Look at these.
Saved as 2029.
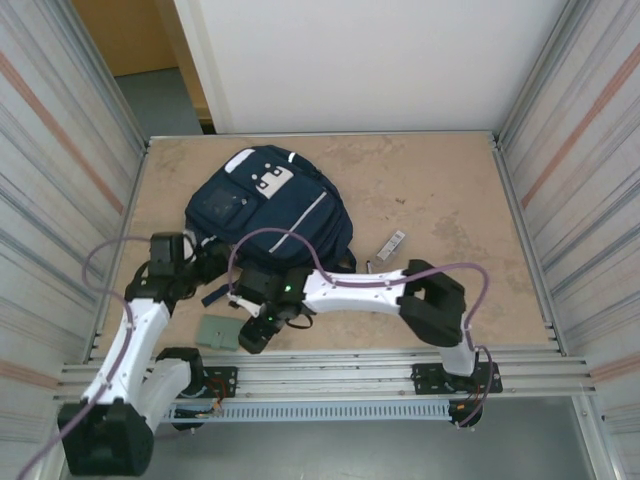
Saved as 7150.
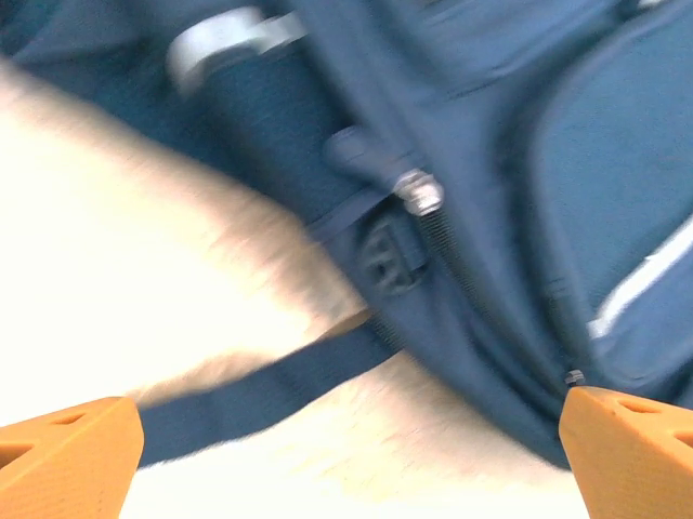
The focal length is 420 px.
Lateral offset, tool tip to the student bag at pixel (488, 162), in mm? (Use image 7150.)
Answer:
56 millimeters to the right
